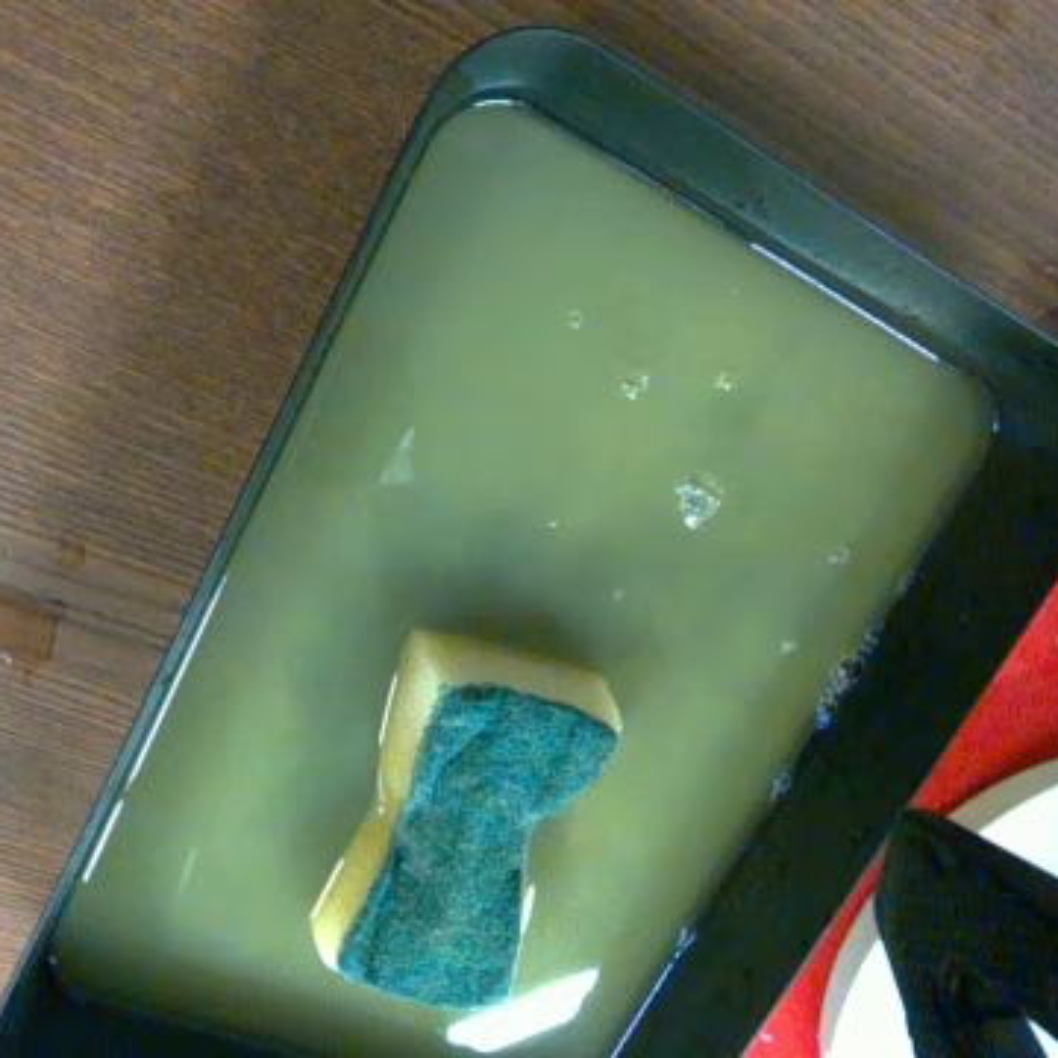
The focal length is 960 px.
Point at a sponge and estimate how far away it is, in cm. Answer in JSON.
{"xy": [504, 721], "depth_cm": 23.1}
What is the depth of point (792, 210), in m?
0.211
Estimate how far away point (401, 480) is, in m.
0.238
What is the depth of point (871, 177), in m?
0.241
